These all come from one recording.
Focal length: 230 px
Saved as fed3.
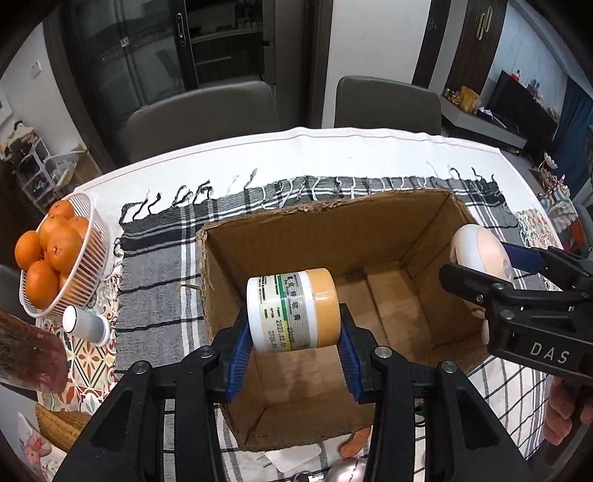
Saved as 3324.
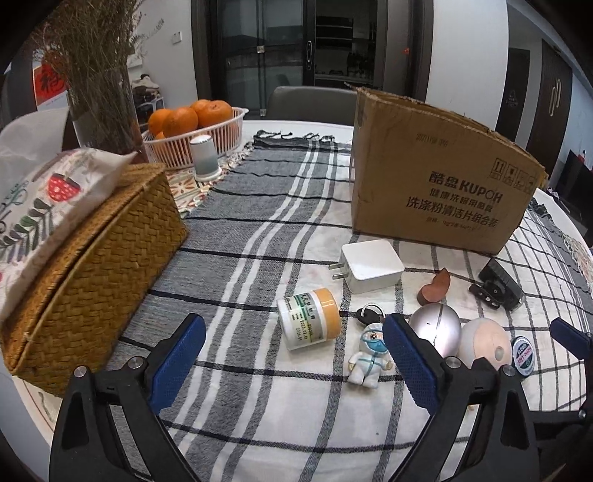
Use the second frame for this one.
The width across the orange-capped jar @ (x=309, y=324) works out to 4 cm.
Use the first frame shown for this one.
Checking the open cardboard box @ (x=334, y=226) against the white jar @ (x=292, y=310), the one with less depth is the white jar.
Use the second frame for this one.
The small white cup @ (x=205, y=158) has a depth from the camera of 33 cm.
